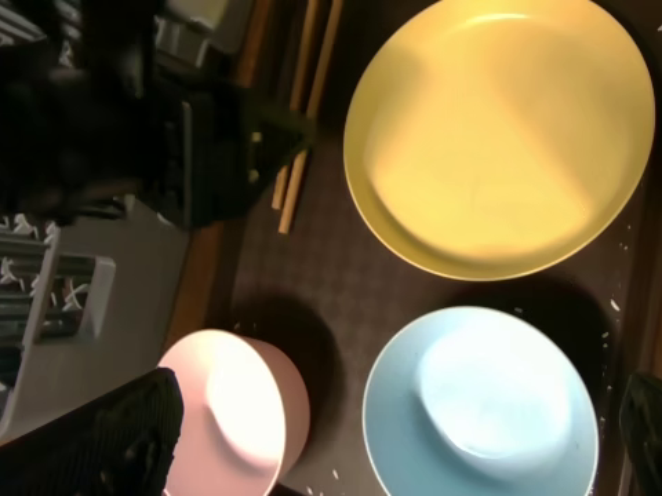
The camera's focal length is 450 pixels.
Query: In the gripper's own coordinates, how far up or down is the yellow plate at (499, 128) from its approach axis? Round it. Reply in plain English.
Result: Move the gripper 2 cm up.
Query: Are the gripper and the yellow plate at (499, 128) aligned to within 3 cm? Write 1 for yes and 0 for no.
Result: 0
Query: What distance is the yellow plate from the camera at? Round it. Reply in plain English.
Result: The depth is 28 cm.
